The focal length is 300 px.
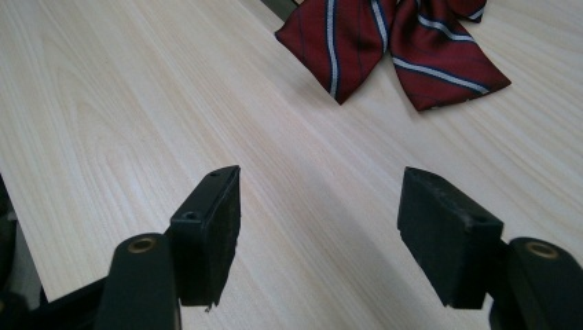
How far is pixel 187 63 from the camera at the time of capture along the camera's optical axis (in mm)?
223

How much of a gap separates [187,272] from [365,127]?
0.148m

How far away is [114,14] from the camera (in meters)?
0.249

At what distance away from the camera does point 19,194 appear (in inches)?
7.95

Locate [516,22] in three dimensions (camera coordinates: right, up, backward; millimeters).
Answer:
(157, 99, -205)

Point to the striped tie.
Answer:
[391, 41]

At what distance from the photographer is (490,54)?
20.0cm

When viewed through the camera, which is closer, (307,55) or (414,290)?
(414,290)

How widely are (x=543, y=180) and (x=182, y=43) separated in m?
0.258

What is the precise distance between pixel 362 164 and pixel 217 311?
4.66 inches

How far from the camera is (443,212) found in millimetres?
76

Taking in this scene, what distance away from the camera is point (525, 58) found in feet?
0.643

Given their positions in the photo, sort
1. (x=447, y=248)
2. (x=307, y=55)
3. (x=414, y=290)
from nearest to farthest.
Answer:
(x=447, y=248) < (x=414, y=290) < (x=307, y=55)

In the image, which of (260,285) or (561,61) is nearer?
(260,285)

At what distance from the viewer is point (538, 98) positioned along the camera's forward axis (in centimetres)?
18.6

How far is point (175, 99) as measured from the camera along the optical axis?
0.213 metres

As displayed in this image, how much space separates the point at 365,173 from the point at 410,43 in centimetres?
9.4

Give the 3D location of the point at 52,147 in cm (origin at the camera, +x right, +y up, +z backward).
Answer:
(-17.0, 1.3, -21.1)
